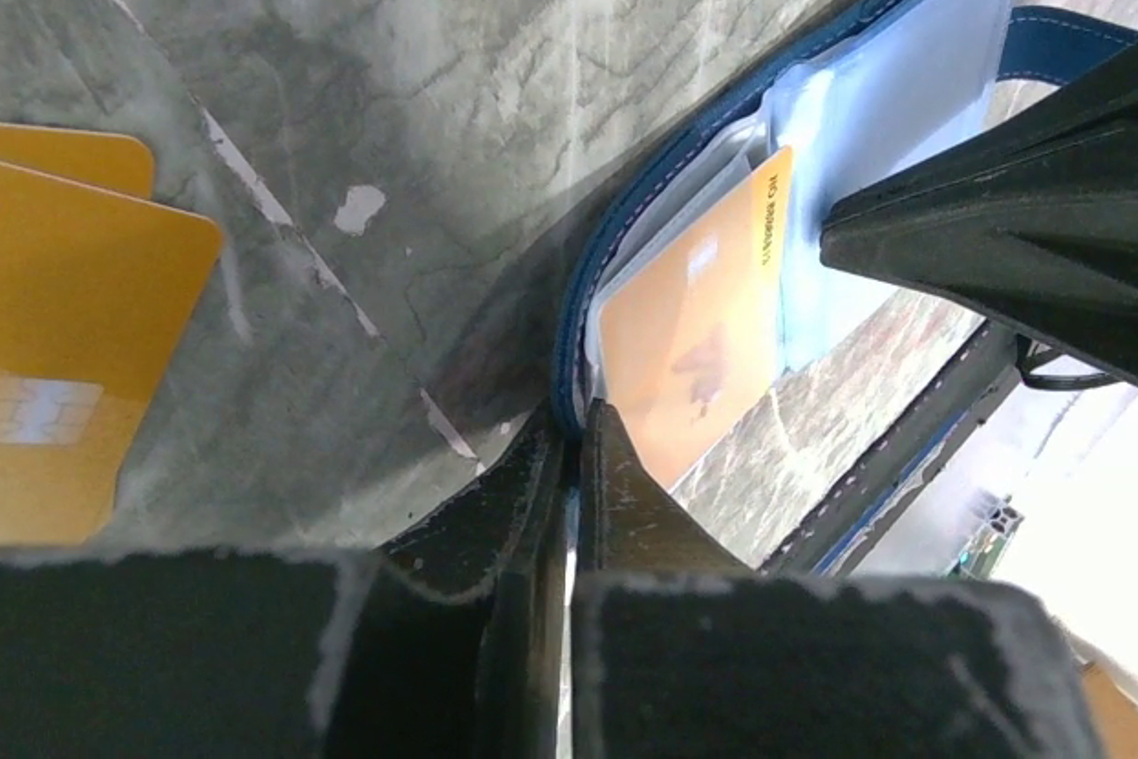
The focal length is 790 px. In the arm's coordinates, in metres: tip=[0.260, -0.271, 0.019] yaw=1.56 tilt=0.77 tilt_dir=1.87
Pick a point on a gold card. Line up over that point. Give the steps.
Gold card: at (21, 275)
Going straight down, the gripper lands at: (547, 389)
Error right in the picture ≈ -0.068 m
Error up in the picture ≈ 0.061 m
Picture right, in the arm's axes = (cos(yaw), sin(yaw)) = (cos(1.56), sin(1.56)) = (0.011, 1.000)
Picture up, in the arm's axes = (-sin(yaw), cos(yaw)) = (-1.000, 0.011)
Move = error right × picture right + error up × picture up = -0.068 × (0.011, 1.000) + 0.061 × (-1.000, 0.011) = (-0.062, -0.067) m
Goal = tip + move = (0.260, -0.271) + (-0.062, -0.067) = (0.198, -0.338) m
Length of the move = √((-0.062)² + (-0.067)²) = 0.091 m
Lined up to begin with (within 0.02 m)? 0.091 ≥ 0.02, so no
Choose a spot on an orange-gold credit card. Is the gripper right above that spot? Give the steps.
Orange-gold credit card: at (101, 160)
Going straight down, the gripper lands at: (547, 389)
Error right in the picture ≈ -0.057 m
Error up in the picture ≈ 0.070 m
Picture right, in the arm's axes = (cos(yaw), sin(yaw)) = (cos(1.56), sin(1.56)) = (0.011, 1.000)
Picture up, in the arm's axes = (-sin(yaw), cos(yaw)) = (-1.000, 0.011)
Move = error right × picture right + error up × picture up = -0.057 × (0.011, 1.000) + 0.070 × (-1.000, 0.011) = (-0.071, -0.056) m
Goal = tip + move = (0.260, -0.271) + (-0.071, -0.056) = (0.189, -0.327) m
Length of the move = √((-0.071)² + (-0.056)²) = 0.090 m
Lined up (within 0.02 m)? 0.090 ≥ 0.02, so no
